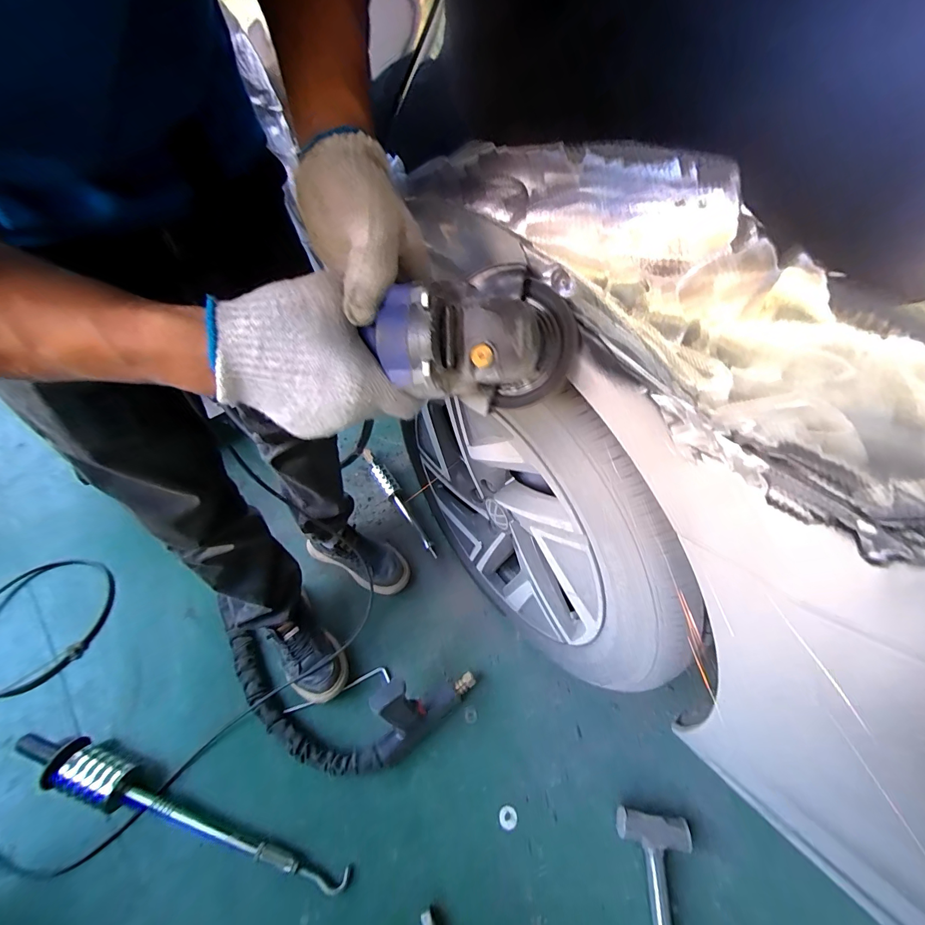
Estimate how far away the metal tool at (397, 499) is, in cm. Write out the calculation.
Edge pixels: (364, 450), (437, 554)
Real span parallel to the image plane ≈ 33.7 cm
Span in pixels = √((437 − 364)² + (554 − 450)²) = 127 px
Focal length ≈ 400 px
Distance = focal length × real span / span in pixels = 400 × 33.7 / 127 = 106.1 cm
